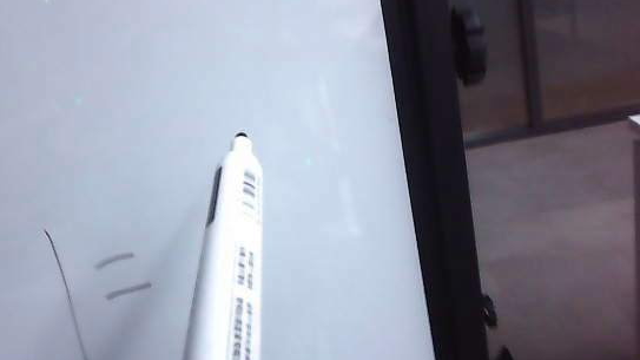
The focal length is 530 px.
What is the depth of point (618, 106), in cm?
285.5
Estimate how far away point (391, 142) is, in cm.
36.7
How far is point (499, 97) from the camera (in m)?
2.87
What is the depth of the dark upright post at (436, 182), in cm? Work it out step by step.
Physical size ≈ 3.9 cm
Edges: (409, 187), (467, 178)
Size in pixels = √((467 - 409)² + (187 - 178)²) = 59 px
Distance = focal length · physical size / size in pixels = 530 · 3.9 / 59 = 35.0 cm
